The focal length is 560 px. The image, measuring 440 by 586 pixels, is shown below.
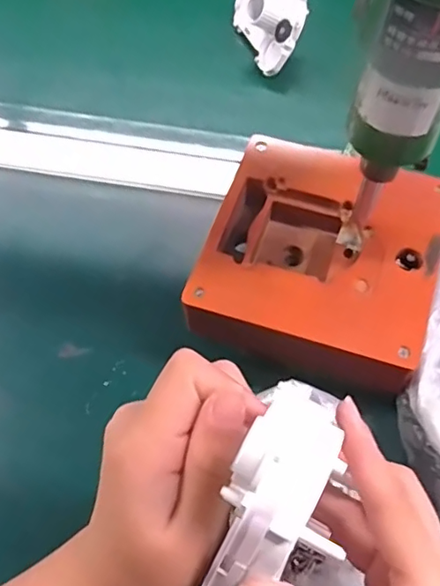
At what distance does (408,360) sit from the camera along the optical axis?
1.078 feet

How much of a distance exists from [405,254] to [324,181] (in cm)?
7.6

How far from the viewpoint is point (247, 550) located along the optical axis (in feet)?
0.601

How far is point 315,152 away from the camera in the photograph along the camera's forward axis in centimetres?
39.4

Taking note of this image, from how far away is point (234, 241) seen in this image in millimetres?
409

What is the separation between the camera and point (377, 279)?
0.357m

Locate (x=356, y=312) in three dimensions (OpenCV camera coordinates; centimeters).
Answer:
(8.7, 1.2, 34.9)

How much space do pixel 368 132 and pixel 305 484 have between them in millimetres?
171

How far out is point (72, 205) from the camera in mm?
495

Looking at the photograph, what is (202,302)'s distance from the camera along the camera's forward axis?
1.156 feet

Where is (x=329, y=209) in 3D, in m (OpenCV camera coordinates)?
(0.077, -0.059, 0.395)

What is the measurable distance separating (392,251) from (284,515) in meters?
0.231

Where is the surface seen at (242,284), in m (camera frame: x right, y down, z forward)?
(0.015, -0.005, 0.360)

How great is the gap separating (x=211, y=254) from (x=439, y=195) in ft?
0.535

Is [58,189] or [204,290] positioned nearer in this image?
[204,290]

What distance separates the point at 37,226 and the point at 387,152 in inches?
12.71

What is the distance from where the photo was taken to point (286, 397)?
0.177 meters

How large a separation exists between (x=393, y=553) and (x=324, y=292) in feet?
0.638

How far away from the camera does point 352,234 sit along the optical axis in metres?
0.383

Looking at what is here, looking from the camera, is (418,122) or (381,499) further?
(418,122)

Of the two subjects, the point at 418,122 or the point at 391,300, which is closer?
the point at 418,122

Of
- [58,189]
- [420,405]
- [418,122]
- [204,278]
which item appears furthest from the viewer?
[58,189]

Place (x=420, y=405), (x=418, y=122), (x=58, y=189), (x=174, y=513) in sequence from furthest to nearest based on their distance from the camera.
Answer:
(x=58, y=189), (x=420, y=405), (x=418, y=122), (x=174, y=513)
